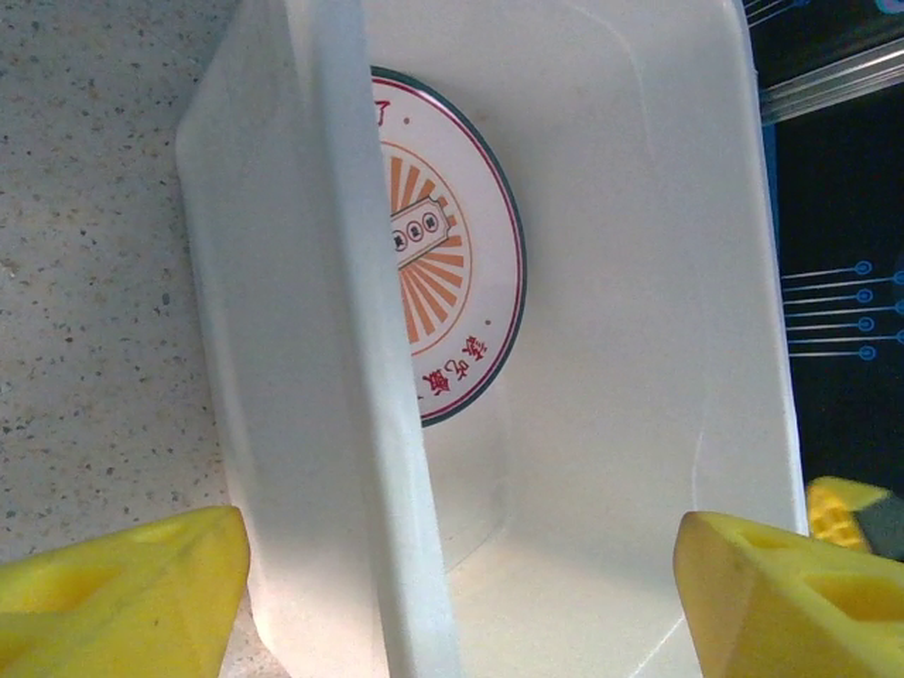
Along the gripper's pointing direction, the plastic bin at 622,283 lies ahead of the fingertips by 21.8cm.
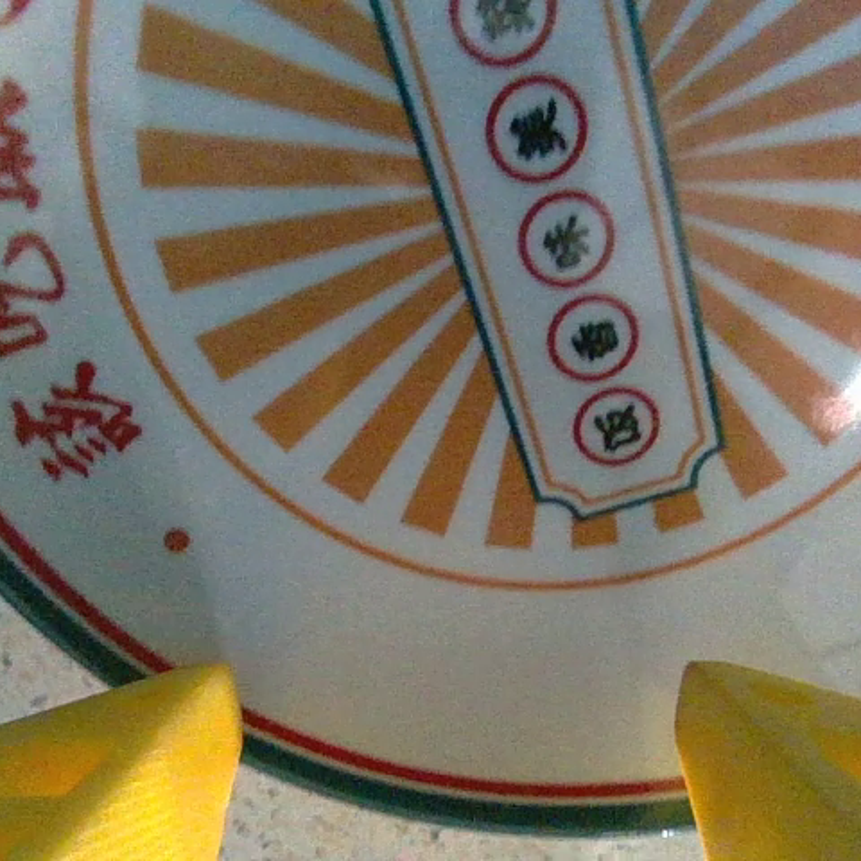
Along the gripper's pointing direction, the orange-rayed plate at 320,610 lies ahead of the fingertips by 1.0cm.
